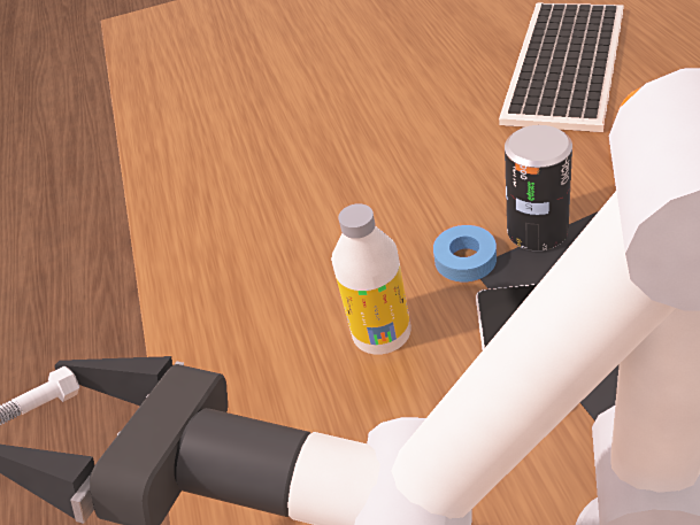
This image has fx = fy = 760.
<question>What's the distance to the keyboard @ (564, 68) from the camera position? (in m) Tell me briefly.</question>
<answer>Its depth is about 0.998 m.</answer>
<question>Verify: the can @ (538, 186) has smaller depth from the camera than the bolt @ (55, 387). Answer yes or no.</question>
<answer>No.</answer>
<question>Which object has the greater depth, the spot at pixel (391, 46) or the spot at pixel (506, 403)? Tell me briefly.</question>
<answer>the spot at pixel (391, 46)</answer>
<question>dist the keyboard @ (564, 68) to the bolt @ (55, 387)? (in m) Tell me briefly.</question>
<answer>The distance is about 0.763 m.</answer>
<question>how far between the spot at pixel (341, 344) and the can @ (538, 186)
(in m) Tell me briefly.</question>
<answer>That's roughly 0.248 m.</answer>
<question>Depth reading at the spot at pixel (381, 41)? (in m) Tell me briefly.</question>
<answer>Close to 1.156 m.</answer>
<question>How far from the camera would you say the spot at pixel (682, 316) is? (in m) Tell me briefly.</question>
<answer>About 0.318 m.</answer>
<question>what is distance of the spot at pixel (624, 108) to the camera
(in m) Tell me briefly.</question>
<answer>That's 0.315 m.</answer>
